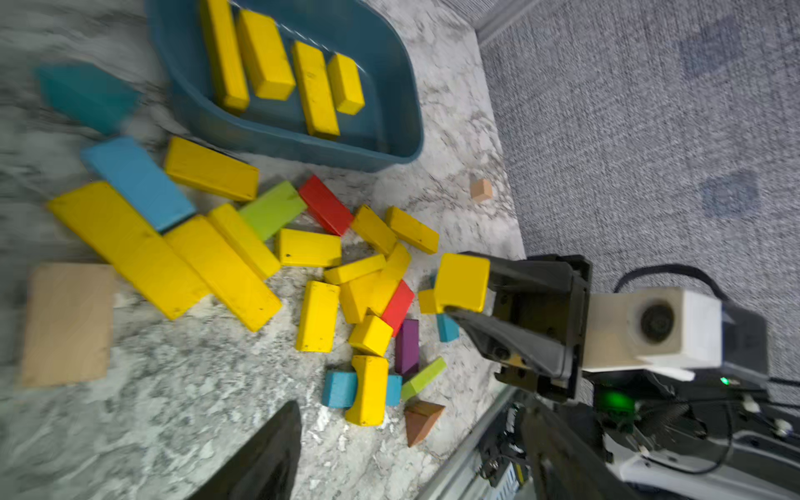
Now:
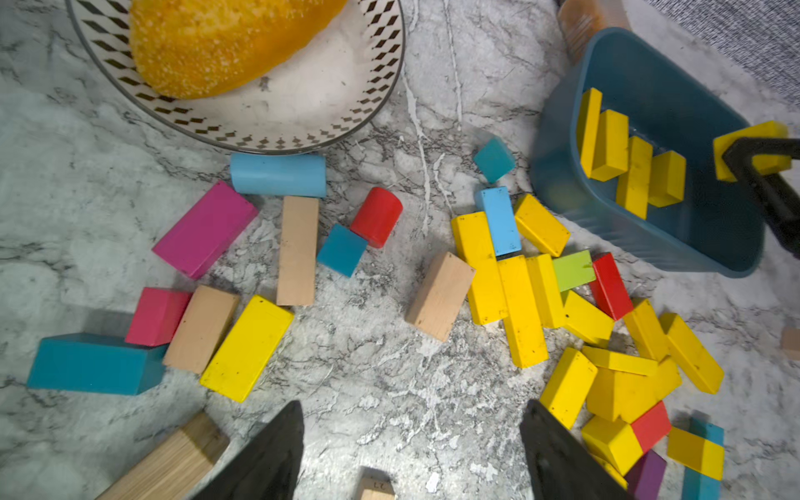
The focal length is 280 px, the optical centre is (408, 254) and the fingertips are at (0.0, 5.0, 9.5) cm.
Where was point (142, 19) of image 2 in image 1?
out of view
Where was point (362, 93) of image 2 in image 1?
out of view
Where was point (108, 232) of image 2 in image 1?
out of view
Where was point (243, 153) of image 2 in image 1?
out of view
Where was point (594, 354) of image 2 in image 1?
[331, 276]
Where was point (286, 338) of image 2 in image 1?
out of view
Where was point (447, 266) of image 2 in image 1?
[47, 284]
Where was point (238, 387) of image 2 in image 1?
out of view
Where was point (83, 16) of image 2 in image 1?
out of view
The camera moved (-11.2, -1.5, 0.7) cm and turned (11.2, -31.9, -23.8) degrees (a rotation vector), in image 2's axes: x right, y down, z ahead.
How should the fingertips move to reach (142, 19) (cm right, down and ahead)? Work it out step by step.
In image 1: out of view, so can't triangulate
Depth ≈ 15.2 cm
Right of the camera ≈ -14.5 cm
Down from the camera ≈ -12.0 cm
From the fingertips = (right, down, depth) − fingertips = (-14.5, -12.0, 15.2) − (0.0, 5.0, 9.5) = (-14.5, -17.0, 5.7) cm
Between the fingers? no
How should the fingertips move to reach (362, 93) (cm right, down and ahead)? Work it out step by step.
In image 1: out of view, so can't triangulate
Depth ≈ 22.4 cm
Right of the camera ≈ -3.7 cm
Down from the camera ≈ -12.1 cm
From the fingertips = (right, down, depth) − fingertips = (-3.7, -12.1, 22.4) − (0.0, 5.0, 9.5) = (-3.7, -17.1, 12.9) cm
Between the fingers? no
